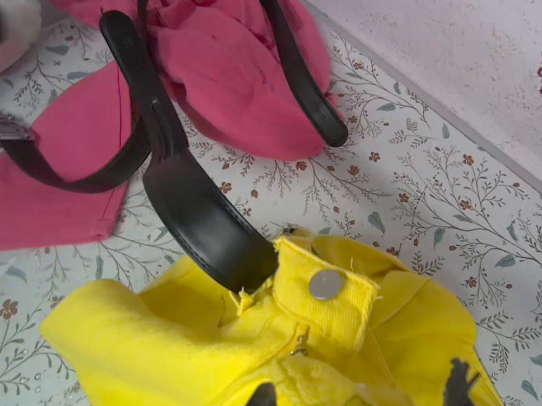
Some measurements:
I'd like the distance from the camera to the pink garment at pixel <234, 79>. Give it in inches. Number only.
20.0
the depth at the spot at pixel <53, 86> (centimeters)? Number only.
61.3
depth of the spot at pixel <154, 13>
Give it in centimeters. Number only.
58.1
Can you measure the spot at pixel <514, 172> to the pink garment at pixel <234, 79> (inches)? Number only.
16.8
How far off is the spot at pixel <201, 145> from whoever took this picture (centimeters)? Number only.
55.1
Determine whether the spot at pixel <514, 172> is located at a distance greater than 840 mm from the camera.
no
